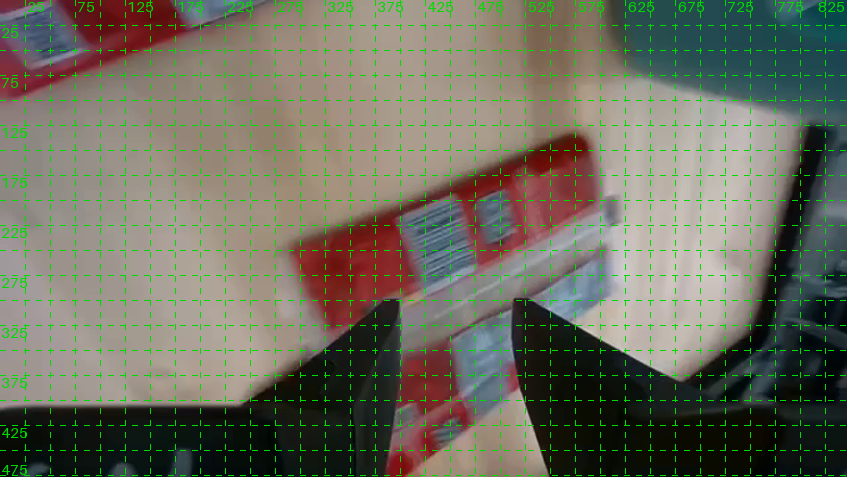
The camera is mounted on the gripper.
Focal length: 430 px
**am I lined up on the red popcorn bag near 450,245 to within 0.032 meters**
yes

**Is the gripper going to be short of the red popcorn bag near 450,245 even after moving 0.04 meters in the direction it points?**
yes

